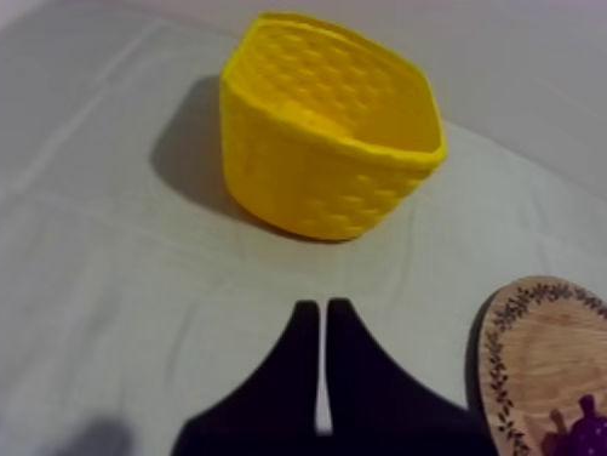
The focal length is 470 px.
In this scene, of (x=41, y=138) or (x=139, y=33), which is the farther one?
(x=139, y=33)

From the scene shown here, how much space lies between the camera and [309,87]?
20.87 inches

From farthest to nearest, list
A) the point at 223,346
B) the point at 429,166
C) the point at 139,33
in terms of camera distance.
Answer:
the point at 139,33, the point at 429,166, the point at 223,346

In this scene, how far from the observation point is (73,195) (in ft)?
1.193

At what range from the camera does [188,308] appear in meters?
0.325

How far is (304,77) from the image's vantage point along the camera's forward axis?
521 millimetres

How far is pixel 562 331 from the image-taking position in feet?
1.415

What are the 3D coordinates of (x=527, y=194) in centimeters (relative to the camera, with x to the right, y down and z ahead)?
(33.2, -5.0, 63.9)

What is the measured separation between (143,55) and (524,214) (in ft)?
1.840

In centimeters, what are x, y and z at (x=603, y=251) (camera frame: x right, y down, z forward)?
(45.7, 3.5, 60.7)

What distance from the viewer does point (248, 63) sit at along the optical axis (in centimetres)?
44.5

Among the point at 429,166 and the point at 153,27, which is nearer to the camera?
the point at 429,166

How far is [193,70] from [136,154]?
20.4 cm

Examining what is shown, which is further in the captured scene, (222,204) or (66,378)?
(222,204)

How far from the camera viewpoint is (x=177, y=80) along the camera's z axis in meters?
0.549

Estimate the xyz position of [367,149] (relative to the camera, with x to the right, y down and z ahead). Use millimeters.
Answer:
(46, -56, 330)

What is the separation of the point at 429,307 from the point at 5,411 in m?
0.344

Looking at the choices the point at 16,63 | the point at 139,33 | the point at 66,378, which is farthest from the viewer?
the point at 139,33

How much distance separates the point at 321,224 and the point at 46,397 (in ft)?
0.838

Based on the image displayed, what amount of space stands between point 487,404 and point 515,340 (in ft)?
0.298

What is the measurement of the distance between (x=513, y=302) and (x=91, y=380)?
1.244 feet

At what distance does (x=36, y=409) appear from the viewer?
0.755ft

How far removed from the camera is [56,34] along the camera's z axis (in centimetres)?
55.9
